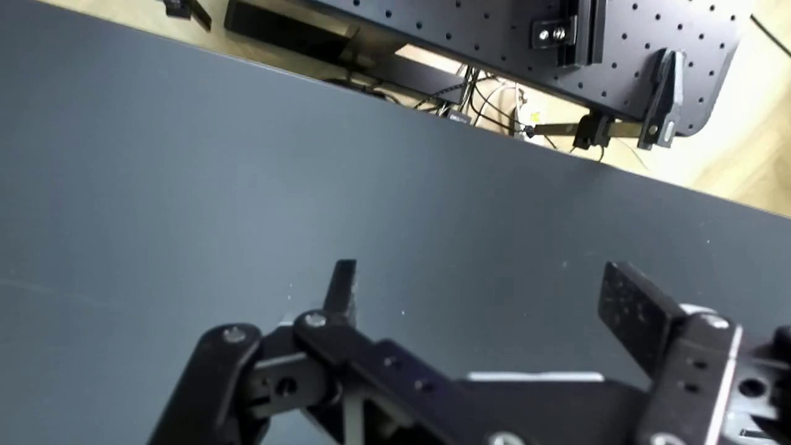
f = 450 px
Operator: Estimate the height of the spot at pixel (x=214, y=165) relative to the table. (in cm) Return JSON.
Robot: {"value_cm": 0.0}
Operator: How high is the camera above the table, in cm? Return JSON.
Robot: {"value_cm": 50.1}
